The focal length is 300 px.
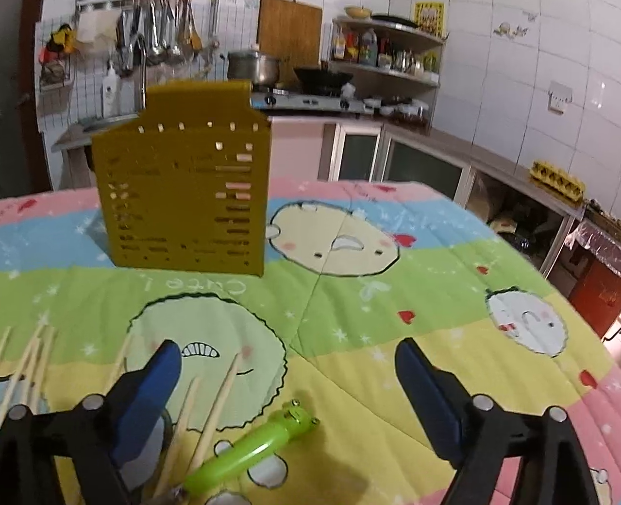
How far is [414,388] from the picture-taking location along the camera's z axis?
0.093m

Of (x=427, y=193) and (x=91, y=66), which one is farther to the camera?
(x=91, y=66)

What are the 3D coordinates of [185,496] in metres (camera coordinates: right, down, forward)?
(-0.058, 0.120, 0.100)

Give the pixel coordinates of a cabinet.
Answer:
(601, 279)

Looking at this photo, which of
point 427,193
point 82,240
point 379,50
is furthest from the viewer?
point 379,50

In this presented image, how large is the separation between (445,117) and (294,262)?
1928 millimetres

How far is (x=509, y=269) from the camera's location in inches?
11.64

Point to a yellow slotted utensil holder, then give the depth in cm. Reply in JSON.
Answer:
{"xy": [184, 182], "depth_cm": 21.5}

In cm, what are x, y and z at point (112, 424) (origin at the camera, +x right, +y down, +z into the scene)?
(-5.2, 4.6, 5.7)

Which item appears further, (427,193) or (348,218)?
(427,193)

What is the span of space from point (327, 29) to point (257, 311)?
201.6cm

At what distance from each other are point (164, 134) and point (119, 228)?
0.099 metres

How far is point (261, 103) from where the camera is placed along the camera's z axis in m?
1.110

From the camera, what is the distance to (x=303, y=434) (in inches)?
5.80

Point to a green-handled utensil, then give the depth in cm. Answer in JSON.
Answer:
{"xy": [252, 454], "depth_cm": 12.6}

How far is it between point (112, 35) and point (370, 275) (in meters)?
1.478

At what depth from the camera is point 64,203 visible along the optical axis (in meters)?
0.317

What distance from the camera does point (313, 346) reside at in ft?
0.668

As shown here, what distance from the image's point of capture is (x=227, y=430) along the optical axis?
0.469ft

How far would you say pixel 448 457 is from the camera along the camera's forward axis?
0.207 feet
